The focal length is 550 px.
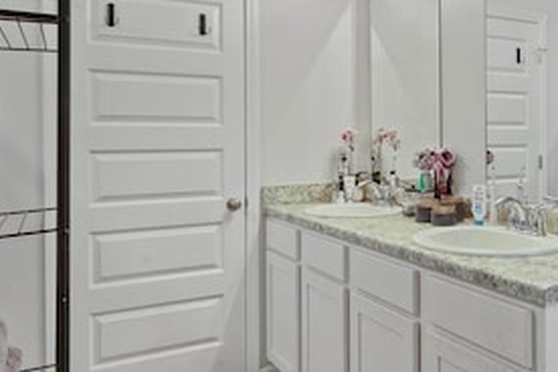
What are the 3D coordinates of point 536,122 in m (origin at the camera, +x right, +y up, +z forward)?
(1.00, 0.24, 1.96)

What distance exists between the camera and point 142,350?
9.15 feet

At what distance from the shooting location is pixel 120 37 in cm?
263

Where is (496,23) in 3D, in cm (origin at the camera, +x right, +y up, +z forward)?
(90, 67, 208)

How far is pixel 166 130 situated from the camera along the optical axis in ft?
8.97

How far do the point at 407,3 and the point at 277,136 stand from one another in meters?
0.97

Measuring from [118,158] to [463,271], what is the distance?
177cm

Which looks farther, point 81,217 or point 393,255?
point 81,217

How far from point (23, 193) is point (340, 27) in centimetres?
176

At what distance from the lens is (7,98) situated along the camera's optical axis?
250 centimetres

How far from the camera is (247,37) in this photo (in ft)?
9.27

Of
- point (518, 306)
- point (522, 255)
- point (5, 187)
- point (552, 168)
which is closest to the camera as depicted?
point (518, 306)

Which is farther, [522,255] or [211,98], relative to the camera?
[211,98]

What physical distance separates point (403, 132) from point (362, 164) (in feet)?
1.34

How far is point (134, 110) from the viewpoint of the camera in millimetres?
2676

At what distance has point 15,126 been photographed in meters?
2.52

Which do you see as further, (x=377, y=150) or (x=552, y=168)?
(x=377, y=150)

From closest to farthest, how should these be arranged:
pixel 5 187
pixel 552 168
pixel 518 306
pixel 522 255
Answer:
pixel 518 306
pixel 522 255
pixel 552 168
pixel 5 187

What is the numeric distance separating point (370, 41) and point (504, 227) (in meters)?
1.36

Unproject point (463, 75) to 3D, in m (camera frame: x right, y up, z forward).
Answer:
(0.83, 0.49, 2.30)

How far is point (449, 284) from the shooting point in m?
1.53

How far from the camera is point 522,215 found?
1.94 m

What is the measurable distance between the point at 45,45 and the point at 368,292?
1672 millimetres
